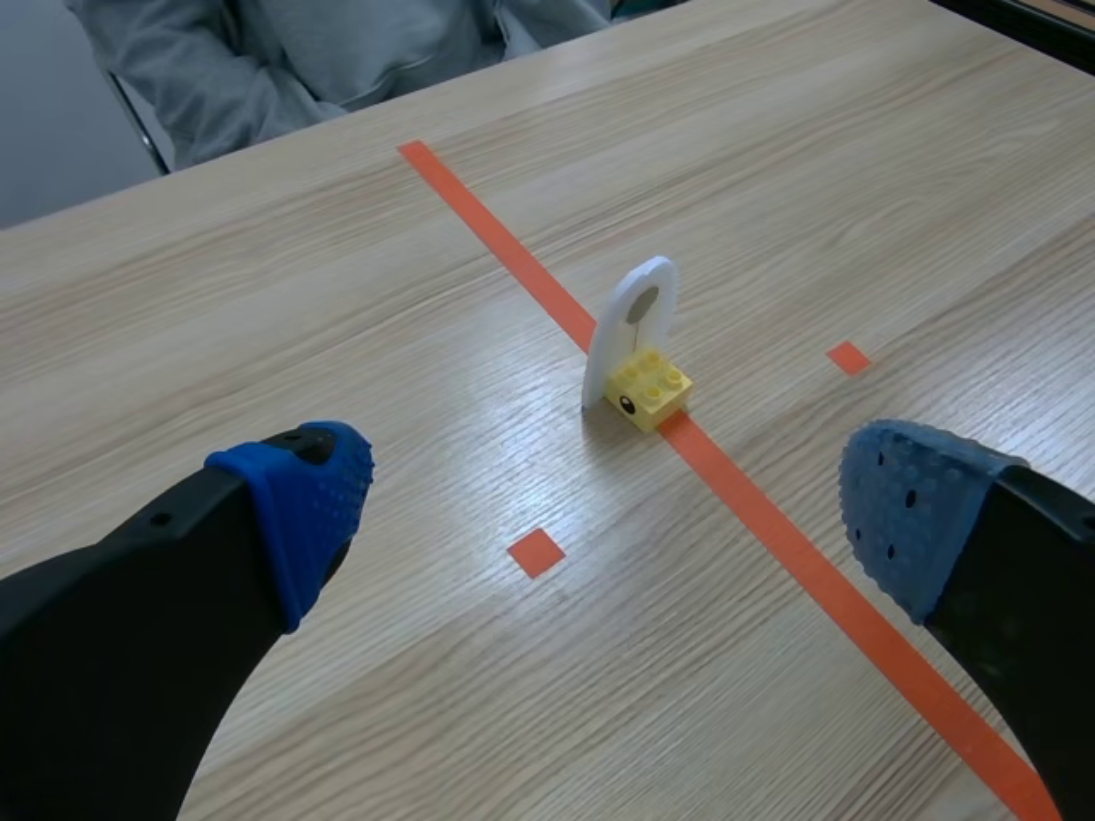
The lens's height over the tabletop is 30.1 centimetres.
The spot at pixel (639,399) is 2.0 centimetres above the tabletop.
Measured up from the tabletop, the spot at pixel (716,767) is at 0.0 centimetres.
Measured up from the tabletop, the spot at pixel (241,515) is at 22.3 centimetres.
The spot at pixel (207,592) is 22.3 centimetres above the tabletop.
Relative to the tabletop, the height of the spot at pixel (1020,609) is 22.0 centimetres.
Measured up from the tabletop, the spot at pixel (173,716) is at 21.9 centimetres.
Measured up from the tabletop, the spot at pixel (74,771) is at 22.9 centimetres.
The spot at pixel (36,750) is 23.4 centimetres above the tabletop.
